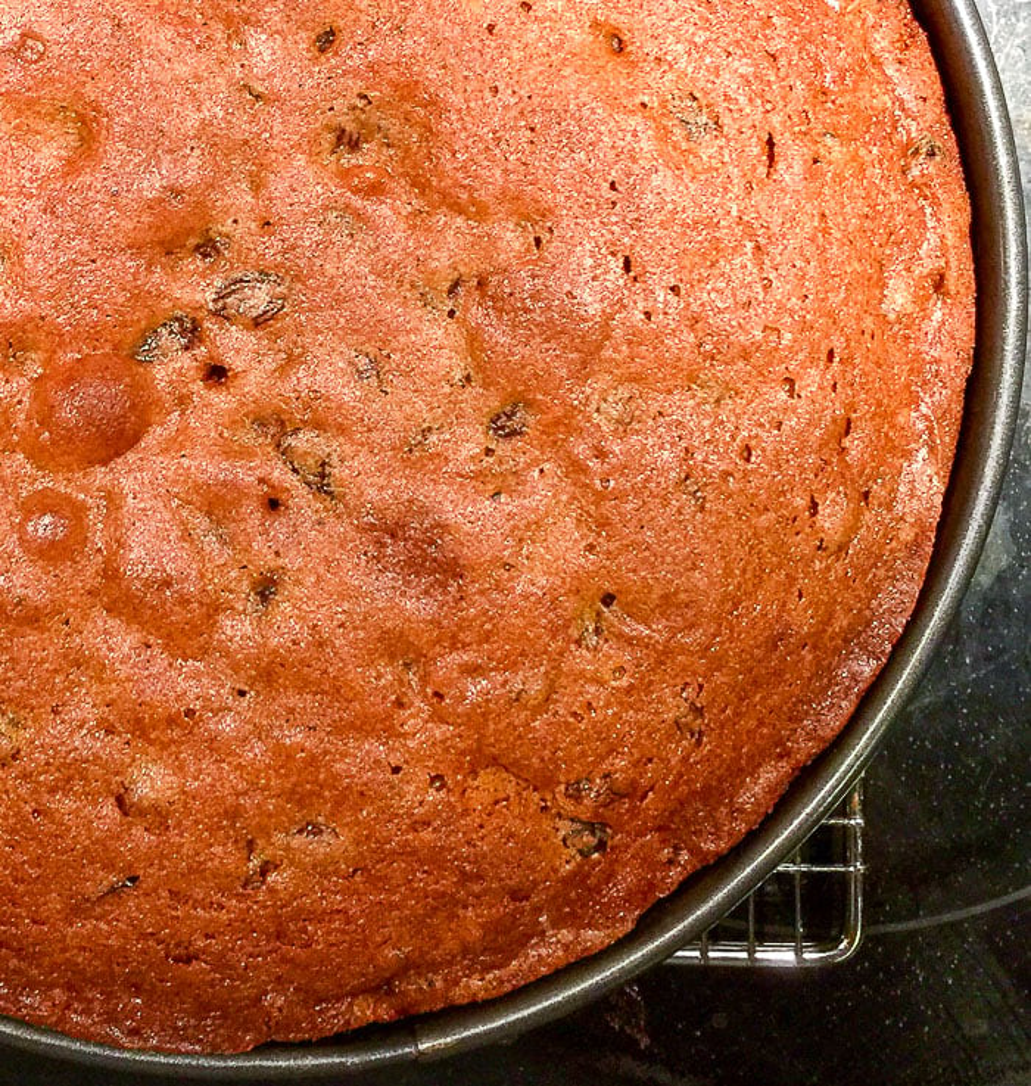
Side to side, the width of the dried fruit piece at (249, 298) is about 0.009 m.
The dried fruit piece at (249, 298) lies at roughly 0.255 m from the camera.
